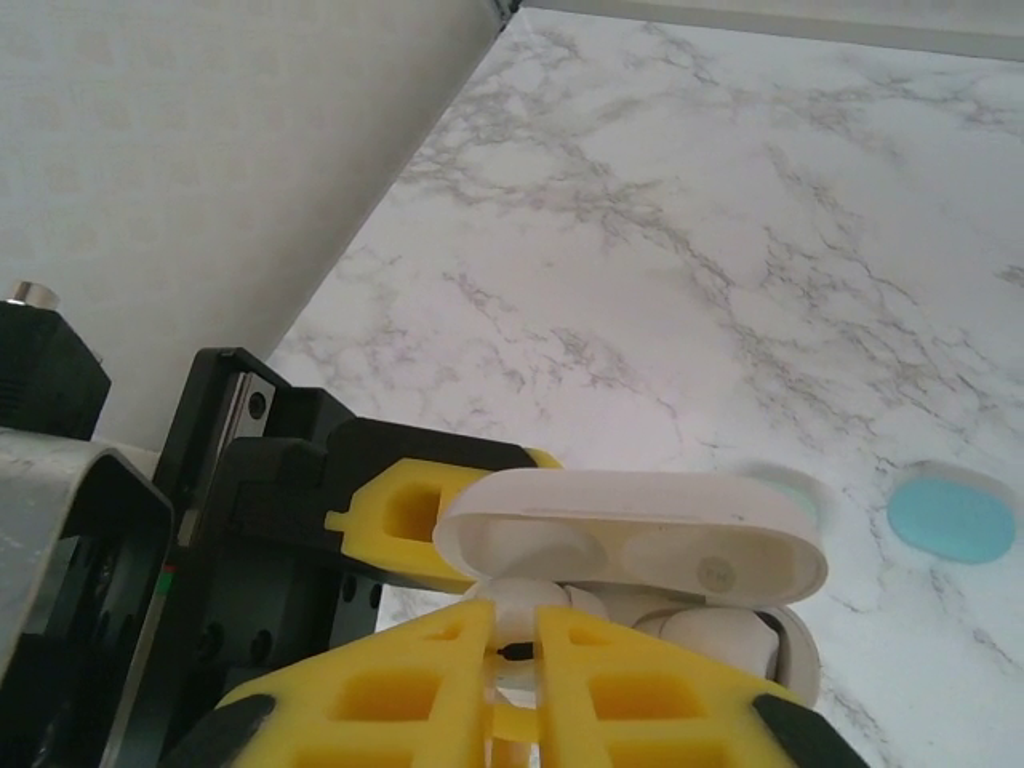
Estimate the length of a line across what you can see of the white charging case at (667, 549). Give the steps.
Physical span ≈ 5.3 cm
Opposite edges: (480, 478), (800, 599)
Span in the image = √((800 − 480)² + (599 − 478)²) = 342 px
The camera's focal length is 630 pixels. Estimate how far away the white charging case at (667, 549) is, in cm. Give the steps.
Distance = focal length × physical span ÷ span in the image = 630 × 5.3 ÷ 342 = 9.8 cm
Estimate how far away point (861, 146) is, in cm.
48.1
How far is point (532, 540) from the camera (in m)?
0.105
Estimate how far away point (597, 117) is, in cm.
60.9
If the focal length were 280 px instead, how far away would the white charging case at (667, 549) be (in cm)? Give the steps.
Distance = focal length × physical span ÷ span in the image = 280 × 5.3 ÷ 342 = 4.3 cm
